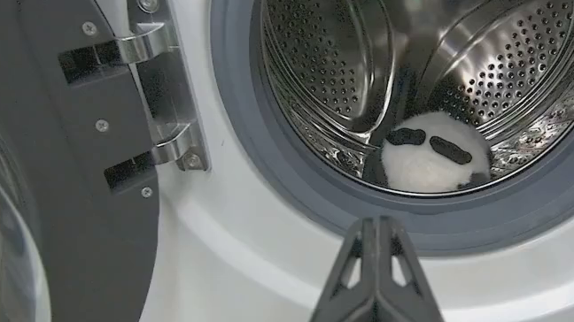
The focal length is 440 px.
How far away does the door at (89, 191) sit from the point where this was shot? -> 12.2 inches.
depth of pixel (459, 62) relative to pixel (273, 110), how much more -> 10.6 inches.
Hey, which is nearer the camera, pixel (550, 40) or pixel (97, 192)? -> Pixel (97, 192).
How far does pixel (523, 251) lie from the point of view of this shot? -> 14.1 inches.
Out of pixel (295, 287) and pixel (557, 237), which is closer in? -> Pixel (557, 237).
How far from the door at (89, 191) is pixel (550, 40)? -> 24.5 inches.
